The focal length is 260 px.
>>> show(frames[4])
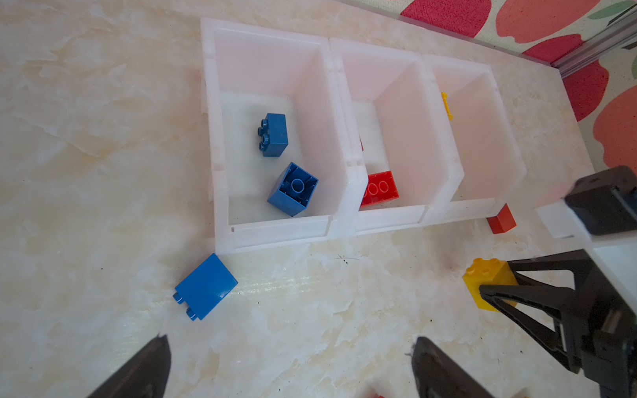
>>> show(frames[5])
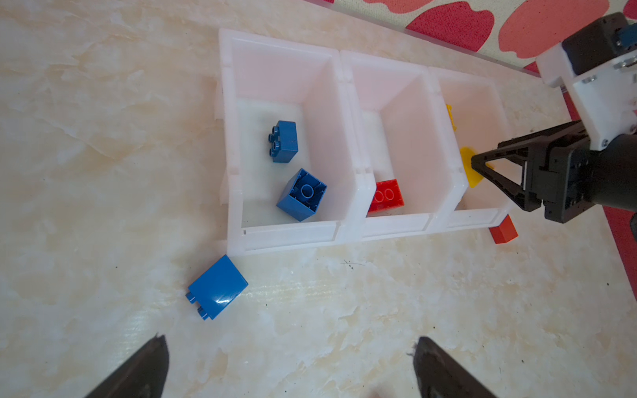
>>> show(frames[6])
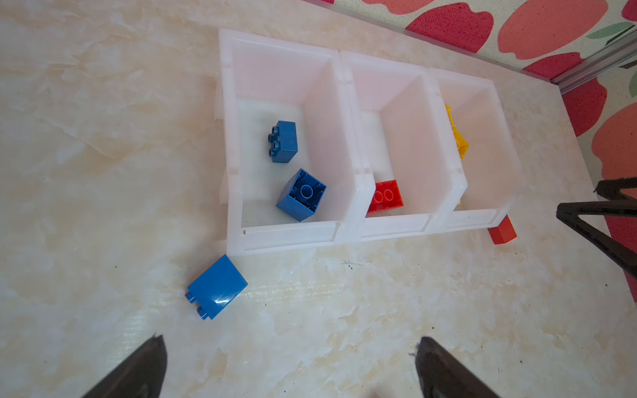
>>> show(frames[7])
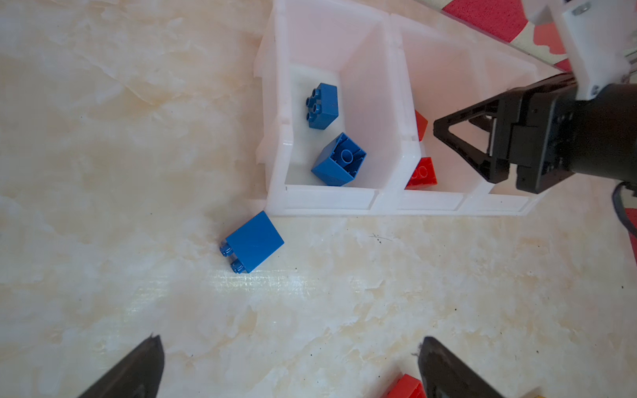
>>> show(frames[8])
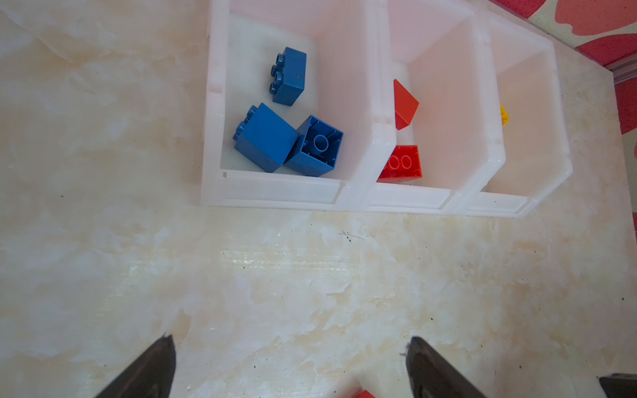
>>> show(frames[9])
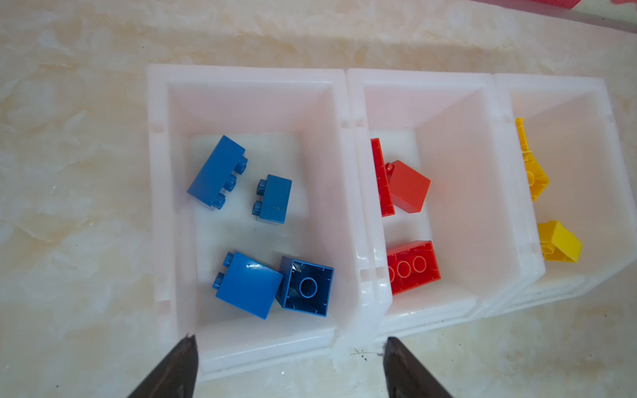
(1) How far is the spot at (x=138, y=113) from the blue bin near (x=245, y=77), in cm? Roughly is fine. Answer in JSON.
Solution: {"estimate_cm": 12}
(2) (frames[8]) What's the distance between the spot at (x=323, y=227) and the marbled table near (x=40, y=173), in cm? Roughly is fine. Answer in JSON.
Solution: {"estimate_cm": 22}
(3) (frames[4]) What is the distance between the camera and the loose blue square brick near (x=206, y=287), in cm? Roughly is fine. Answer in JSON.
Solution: {"estimate_cm": 20}
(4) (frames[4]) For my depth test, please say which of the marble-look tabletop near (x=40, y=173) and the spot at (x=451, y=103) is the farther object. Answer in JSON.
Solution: {"estimate": "spot at (x=451, y=103)"}
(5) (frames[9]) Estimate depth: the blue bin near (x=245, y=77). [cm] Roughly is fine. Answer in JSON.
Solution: {"estimate_cm": 15}
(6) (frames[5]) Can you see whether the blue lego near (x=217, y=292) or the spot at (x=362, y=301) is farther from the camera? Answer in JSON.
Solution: {"estimate": "spot at (x=362, y=301)"}
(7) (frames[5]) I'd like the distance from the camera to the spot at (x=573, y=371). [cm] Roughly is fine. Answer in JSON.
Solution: {"estimate_cm": 42}
